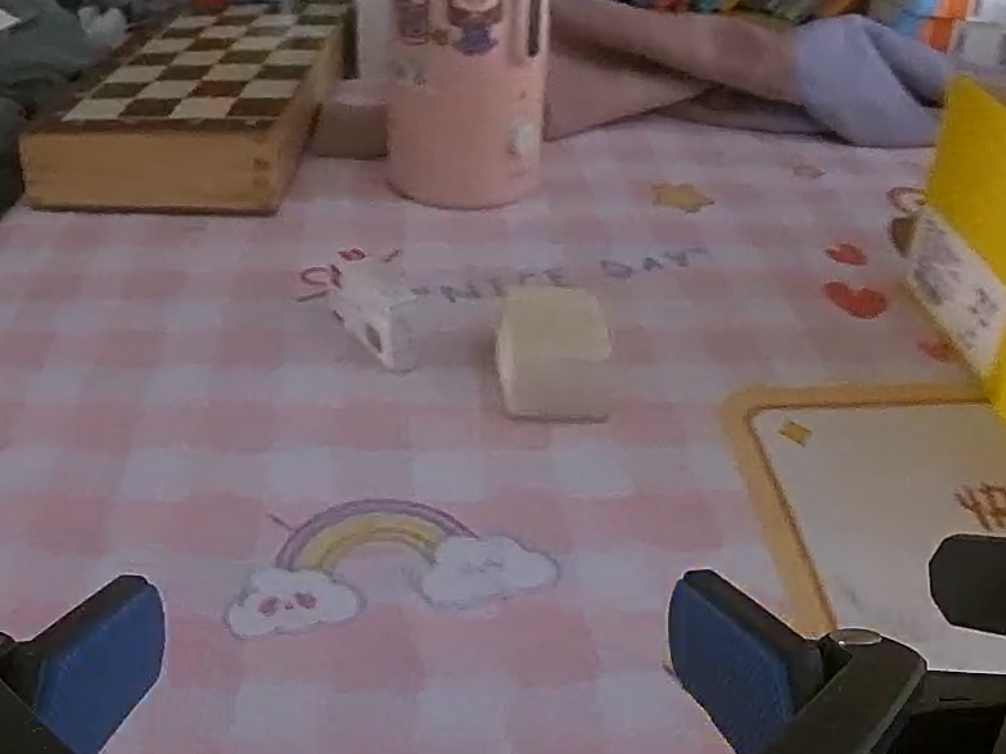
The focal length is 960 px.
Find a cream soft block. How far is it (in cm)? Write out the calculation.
Pixel: (553, 355)
Opposite edges: (495, 354), (610, 354)
Apparent size = 610 - 495 = 115 px
Real size ≈ 4.3 cm
Distance from the camera = focal length × real size / apparent size = 960 × 4.3 / 115 = 35.9 cm
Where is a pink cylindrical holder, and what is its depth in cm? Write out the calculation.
Pixel: (469, 46)
Opposite edges: (390, 46), (548, 52)
Apparent size = √((548 - 390)² + (52 - 46)²) = 158 px
Real size ≈ 7.9 cm
Distance from the camera = focal length × real size / apparent size = 960 × 7.9 / 158 = 48.0 cm
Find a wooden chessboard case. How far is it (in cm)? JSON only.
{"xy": [190, 112], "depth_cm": 48.6}
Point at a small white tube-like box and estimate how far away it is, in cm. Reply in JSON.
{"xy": [374, 314], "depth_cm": 38.6}
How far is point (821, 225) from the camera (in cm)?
50.2
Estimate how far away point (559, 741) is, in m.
0.247
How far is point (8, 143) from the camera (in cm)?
51.4
